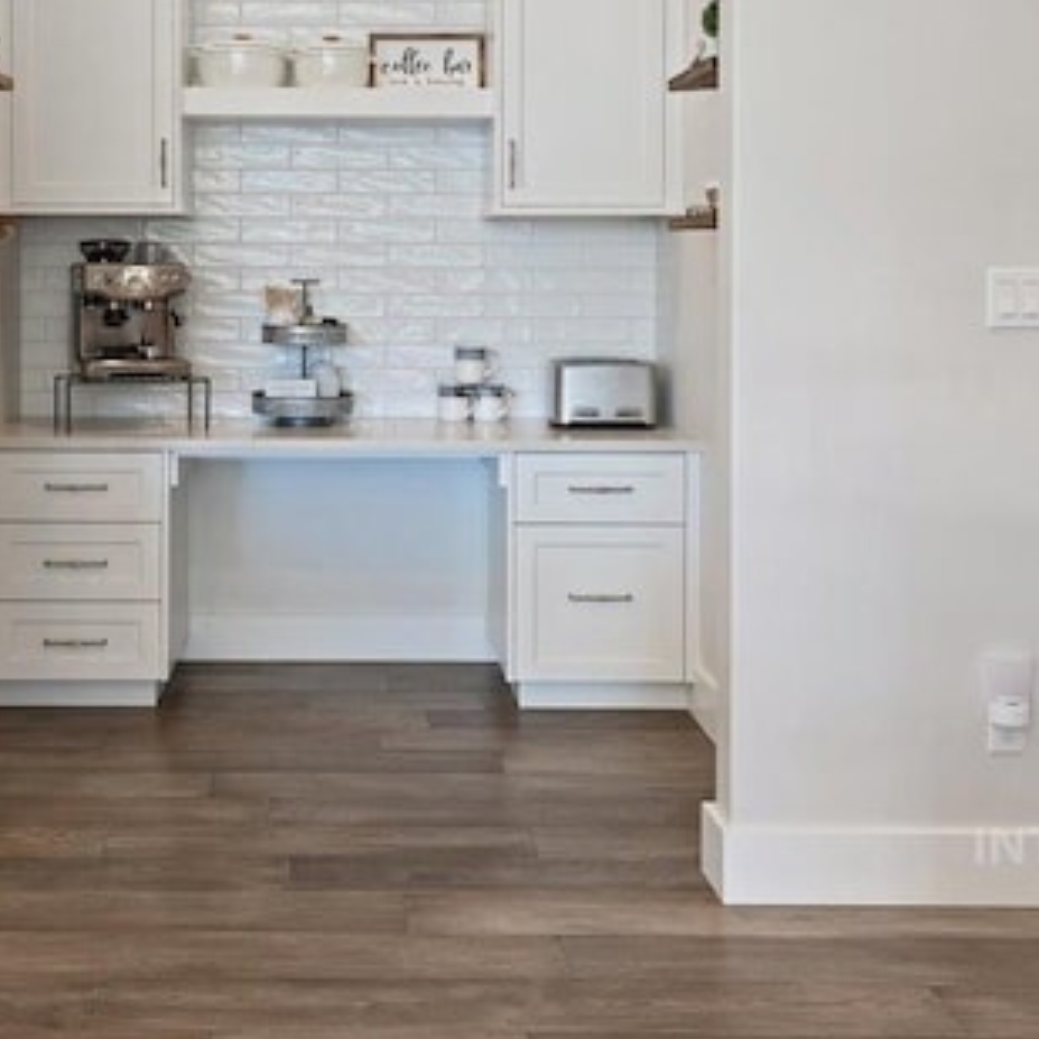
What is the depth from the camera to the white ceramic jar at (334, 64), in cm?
469.5
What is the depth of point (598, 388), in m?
4.555
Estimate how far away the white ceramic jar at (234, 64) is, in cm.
466.0
